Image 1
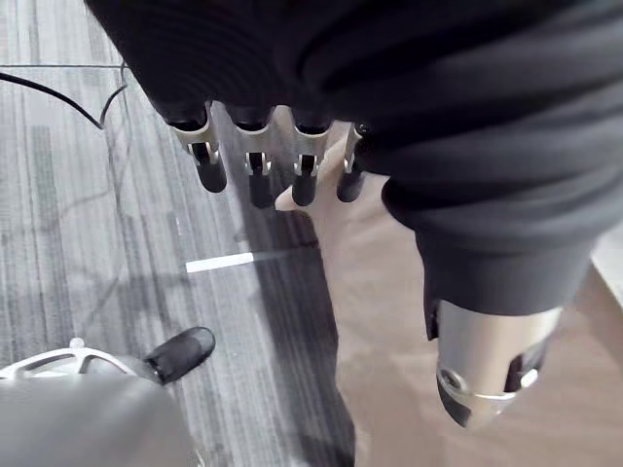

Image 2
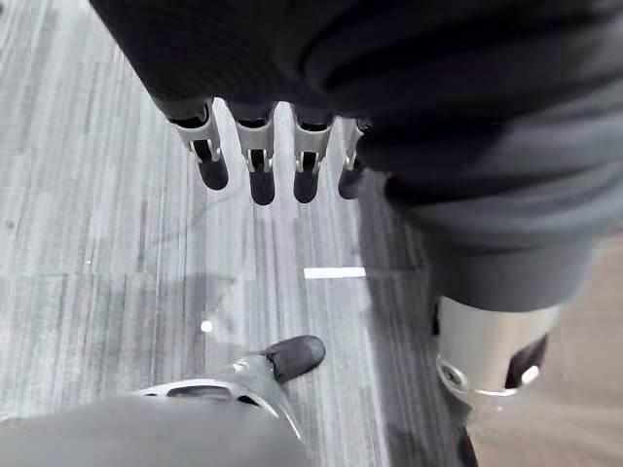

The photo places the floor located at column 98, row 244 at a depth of 21.7 in.
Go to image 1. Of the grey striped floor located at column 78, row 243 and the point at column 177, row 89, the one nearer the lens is the point at column 177, row 89.
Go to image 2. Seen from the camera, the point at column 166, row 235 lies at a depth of 22.7 in.
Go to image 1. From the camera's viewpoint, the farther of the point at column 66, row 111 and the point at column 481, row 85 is the point at column 66, row 111.
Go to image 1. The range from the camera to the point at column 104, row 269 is 20.9 in.
